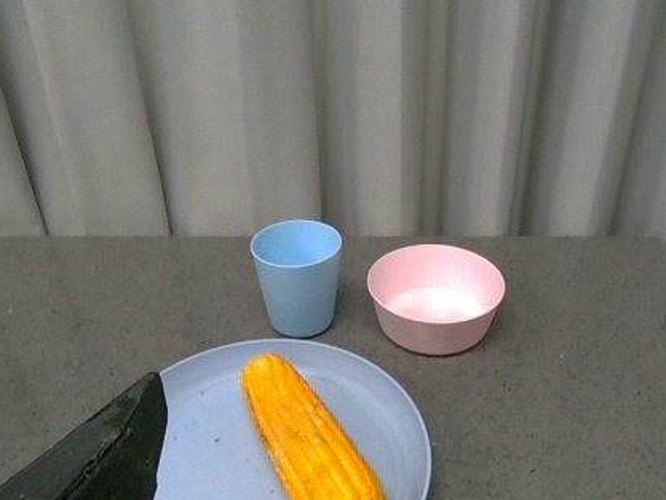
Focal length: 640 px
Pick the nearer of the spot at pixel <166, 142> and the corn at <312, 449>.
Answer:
The corn at <312, 449>
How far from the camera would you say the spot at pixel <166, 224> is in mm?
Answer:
740 millimetres
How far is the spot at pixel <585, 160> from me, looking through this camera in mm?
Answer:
669 millimetres
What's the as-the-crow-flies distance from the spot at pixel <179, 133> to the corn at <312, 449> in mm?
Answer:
407 millimetres
